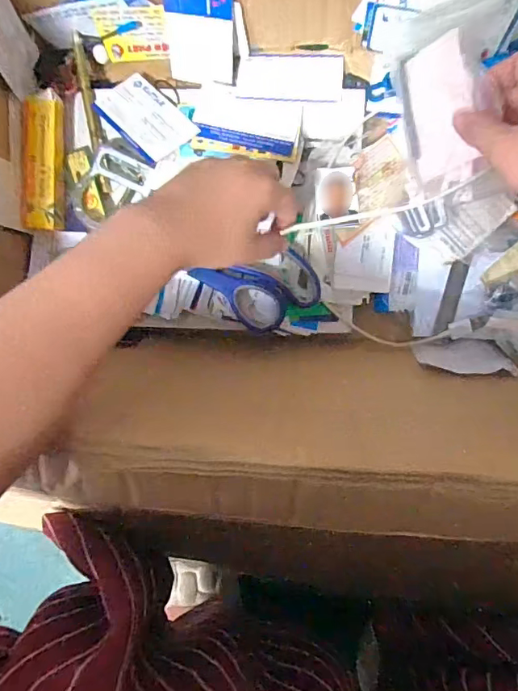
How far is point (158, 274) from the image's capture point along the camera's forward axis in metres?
0.26

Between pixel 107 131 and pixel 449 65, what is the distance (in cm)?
28.2

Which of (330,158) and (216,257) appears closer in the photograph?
(216,257)

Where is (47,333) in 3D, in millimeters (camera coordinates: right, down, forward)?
(-95, -5, 220)

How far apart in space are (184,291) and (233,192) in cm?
14.1

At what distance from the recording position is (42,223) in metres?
0.43

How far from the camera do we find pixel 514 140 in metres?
0.28

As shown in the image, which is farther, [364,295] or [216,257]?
[364,295]

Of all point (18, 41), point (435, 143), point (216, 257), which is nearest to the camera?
point (216, 257)

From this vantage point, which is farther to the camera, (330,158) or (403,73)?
(330,158)

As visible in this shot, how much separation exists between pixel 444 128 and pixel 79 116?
1.004ft

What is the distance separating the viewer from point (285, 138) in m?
0.42

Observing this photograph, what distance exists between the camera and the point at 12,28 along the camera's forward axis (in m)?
0.39

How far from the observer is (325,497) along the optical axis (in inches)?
9.62

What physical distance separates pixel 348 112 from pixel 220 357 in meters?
0.23

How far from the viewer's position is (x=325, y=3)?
1.264ft

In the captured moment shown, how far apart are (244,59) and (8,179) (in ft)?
0.75

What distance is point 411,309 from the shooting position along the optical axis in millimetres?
438

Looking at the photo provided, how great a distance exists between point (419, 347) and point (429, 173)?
15.0 centimetres

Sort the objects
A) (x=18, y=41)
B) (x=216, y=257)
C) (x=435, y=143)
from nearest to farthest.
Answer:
1. (x=216, y=257)
2. (x=435, y=143)
3. (x=18, y=41)

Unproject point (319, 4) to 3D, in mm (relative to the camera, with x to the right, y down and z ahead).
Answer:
(47, -267, 386)

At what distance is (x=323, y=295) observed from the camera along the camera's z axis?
0.43 m

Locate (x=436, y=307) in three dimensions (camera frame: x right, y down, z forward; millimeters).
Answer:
(155, -33, 431)
